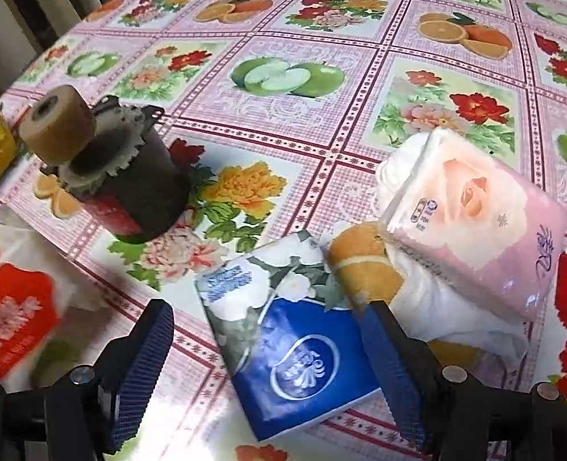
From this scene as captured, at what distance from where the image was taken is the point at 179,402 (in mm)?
132

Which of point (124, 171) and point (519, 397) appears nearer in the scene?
point (519, 397)

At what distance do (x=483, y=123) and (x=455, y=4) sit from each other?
18.2 centimetres

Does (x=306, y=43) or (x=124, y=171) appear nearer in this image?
(x=124, y=171)

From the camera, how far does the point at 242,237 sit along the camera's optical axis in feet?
0.553

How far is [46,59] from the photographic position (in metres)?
0.340

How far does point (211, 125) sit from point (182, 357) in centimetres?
14.2

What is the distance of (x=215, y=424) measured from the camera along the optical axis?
0.414 feet

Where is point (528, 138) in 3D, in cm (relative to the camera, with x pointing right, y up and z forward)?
(15.2, 5.4, 17.2)

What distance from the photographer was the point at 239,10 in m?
0.303

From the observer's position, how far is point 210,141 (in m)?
0.206

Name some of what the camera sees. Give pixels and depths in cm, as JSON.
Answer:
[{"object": "desk", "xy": [313, 141], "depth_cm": 19.3}, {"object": "tan roll", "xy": [57, 124], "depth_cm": 10.6}, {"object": "jar", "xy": [137, 192], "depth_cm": 14.7}, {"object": "blue pack", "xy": [290, 345], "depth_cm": 11.6}]

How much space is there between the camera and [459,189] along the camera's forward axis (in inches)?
4.58

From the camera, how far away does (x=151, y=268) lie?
0.167 meters

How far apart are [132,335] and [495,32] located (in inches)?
13.51

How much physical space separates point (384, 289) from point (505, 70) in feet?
0.660

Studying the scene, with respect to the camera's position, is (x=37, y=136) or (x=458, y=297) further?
(x=458, y=297)

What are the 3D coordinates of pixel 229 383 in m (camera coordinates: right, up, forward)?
(-0.022, -0.064, 0.135)
